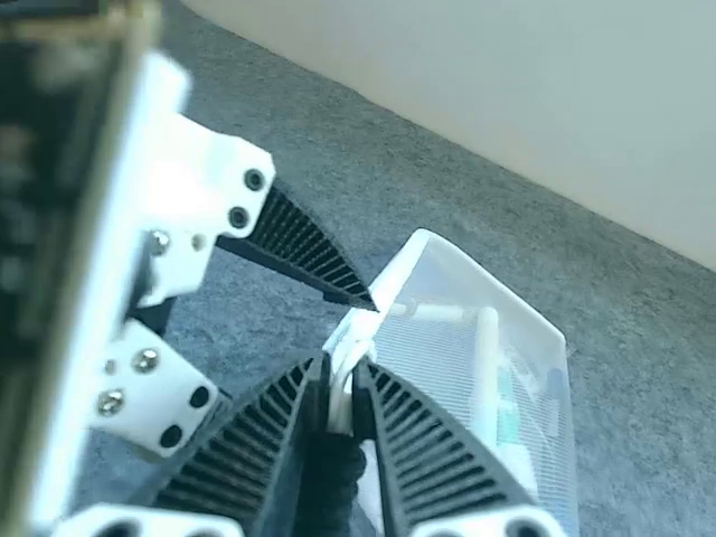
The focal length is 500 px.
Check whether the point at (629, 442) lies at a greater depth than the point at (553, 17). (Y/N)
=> N.
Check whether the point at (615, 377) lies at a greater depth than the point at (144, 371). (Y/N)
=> Y.
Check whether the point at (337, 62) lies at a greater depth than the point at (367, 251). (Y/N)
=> Y.
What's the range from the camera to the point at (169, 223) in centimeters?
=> 11.9 centimetres.
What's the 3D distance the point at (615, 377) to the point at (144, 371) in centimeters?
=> 33.7 centimetres.
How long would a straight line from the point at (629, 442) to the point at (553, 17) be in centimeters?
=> 35.3 centimetres.
